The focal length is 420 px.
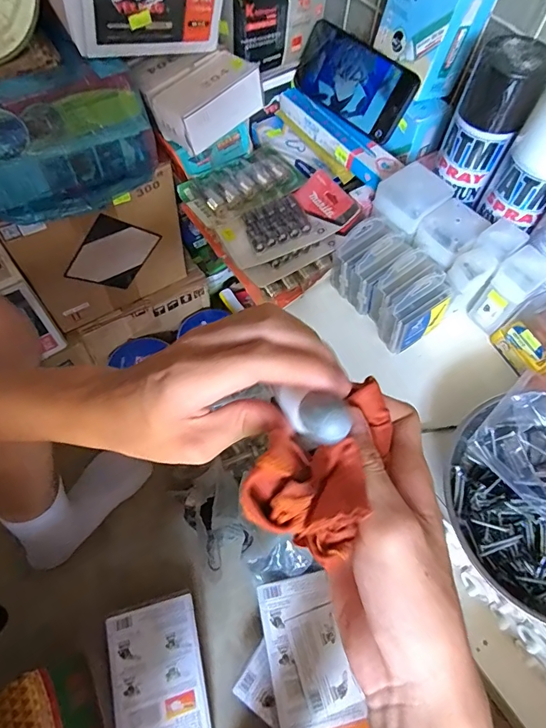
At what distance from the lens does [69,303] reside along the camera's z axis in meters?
0.578

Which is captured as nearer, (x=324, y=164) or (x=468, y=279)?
(x=468, y=279)

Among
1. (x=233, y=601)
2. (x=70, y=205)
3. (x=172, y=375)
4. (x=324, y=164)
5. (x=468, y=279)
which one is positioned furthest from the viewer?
(x=233, y=601)

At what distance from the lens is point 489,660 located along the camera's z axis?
594 millimetres

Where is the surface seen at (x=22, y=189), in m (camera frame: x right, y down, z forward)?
(-0.257, -0.179, 0.434)

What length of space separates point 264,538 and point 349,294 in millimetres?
361

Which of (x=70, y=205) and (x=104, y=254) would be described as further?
(x=104, y=254)

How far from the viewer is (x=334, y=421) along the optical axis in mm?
186

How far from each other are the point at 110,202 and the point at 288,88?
0.280 meters

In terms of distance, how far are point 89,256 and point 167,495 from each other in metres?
0.412

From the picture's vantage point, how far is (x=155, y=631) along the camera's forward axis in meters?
0.598

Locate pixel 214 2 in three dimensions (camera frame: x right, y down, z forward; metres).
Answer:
(-0.061, -0.376, 0.440)

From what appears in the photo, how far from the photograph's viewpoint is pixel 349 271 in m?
0.457

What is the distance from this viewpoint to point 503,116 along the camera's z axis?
1.289 ft

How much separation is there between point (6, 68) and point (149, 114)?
0.131m

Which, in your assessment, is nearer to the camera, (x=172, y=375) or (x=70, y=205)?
(x=172, y=375)

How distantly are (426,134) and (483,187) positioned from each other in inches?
4.10

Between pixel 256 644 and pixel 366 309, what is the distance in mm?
515

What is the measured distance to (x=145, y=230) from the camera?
1.840 ft

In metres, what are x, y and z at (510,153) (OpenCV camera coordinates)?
(0.227, -0.201, 0.404)

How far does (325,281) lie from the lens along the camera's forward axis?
0.508 metres

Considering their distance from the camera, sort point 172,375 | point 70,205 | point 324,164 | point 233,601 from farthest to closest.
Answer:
point 233,601, point 324,164, point 70,205, point 172,375

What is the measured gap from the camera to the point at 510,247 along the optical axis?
1.343 feet
